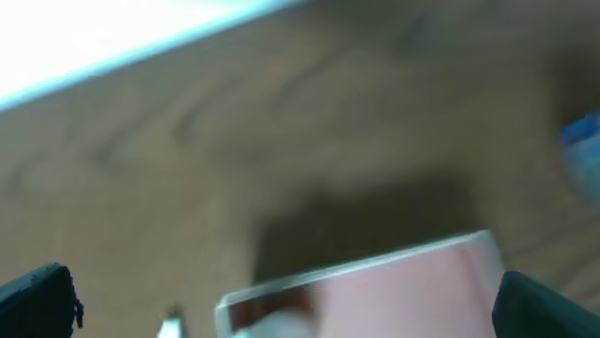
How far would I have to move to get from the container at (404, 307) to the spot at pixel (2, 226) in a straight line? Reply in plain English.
The straight-line distance between the container at (404, 307) and the spot at pixel (2, 226) is 429 millimetres.
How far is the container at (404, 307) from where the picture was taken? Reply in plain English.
The camera depth at the container at (404, 307) is 392 millimetres.
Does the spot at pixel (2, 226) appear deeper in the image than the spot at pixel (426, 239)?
yep
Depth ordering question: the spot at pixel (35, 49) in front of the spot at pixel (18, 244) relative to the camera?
yep
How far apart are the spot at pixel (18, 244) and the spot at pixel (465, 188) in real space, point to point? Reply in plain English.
The actual distance between the spot at pixel (18, 244) and the spot at pixel (465, 188) is close to 460 millimetres.
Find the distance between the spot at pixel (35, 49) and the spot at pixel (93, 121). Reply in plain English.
Between the spot at pixel (35, 49) and the spot at pixel (93, 121), the distance is 102 millimetres.
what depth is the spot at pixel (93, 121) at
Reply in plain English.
Looking through the camera, the spot at pixel (93, 121) is about 472 millimetres away.
